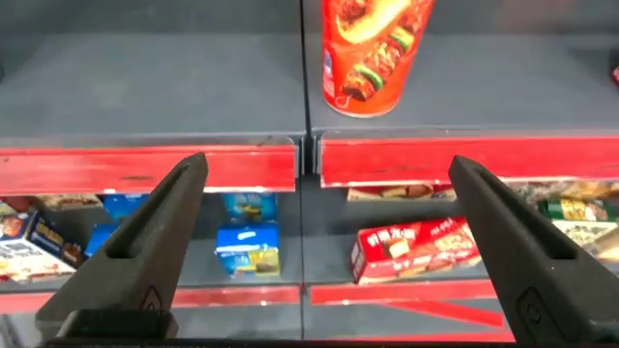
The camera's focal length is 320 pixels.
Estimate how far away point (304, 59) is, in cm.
29.3
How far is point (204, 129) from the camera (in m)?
0.246
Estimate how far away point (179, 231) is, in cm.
9.6
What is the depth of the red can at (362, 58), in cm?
21.6
